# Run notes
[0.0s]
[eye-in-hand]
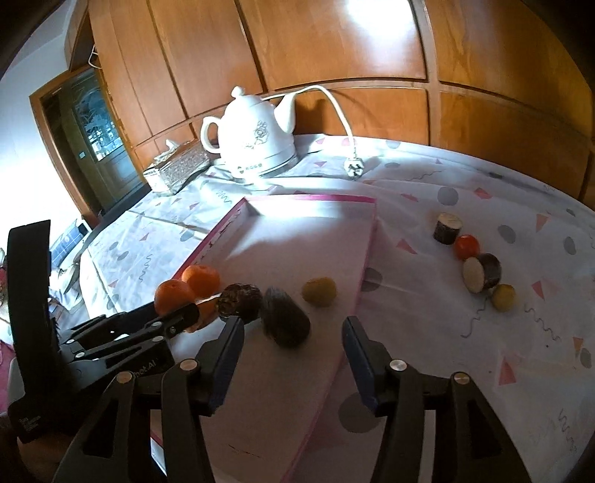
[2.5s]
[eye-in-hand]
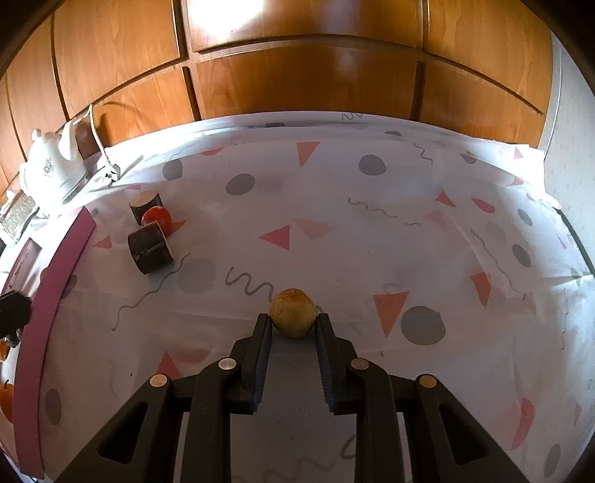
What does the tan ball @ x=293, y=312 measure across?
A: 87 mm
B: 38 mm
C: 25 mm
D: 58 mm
C

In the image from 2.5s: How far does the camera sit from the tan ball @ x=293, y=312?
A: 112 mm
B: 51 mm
A

